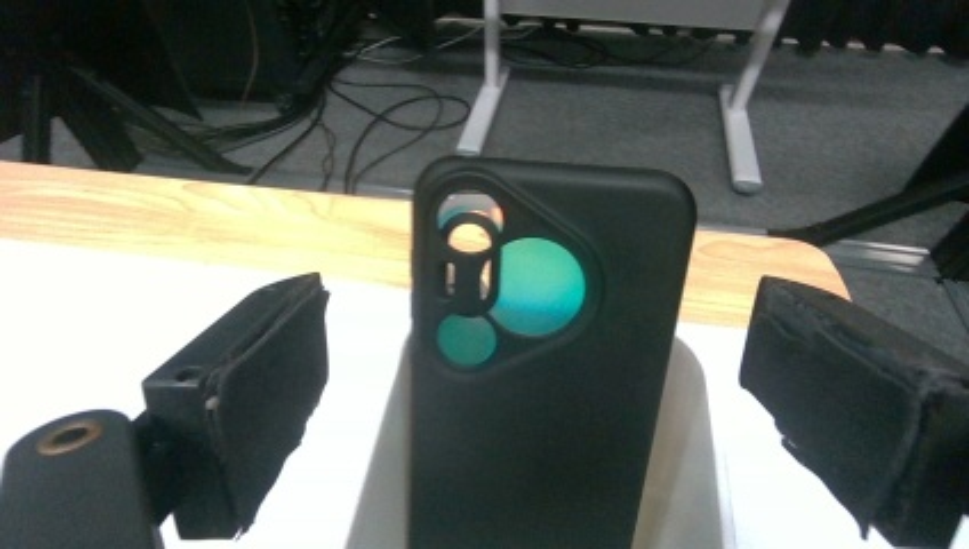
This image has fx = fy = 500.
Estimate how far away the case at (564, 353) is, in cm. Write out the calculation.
Real span: about 7.4 cm
Endpoints: (412, 351), (668, 356)
Span in pixels = sqrt((668 - 412)^2 + (356 - 351)^2) = 256 px
Depth = focal length * real span / span in pixels = 500 * 7.4 / 256 = 14.5 cm
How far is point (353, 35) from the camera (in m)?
1.853
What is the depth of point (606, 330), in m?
0.140
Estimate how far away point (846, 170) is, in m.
1.366
